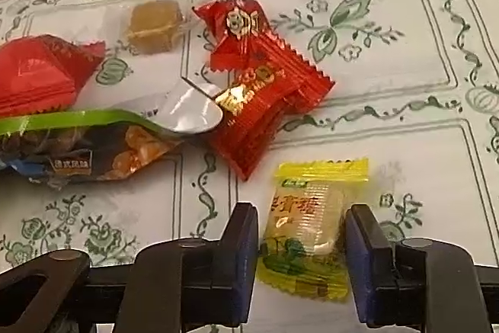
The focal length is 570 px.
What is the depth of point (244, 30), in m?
0.210
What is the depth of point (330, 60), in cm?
21.7
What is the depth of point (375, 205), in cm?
17.7
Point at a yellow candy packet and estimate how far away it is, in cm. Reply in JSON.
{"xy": [300, 248], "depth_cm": 15.0}
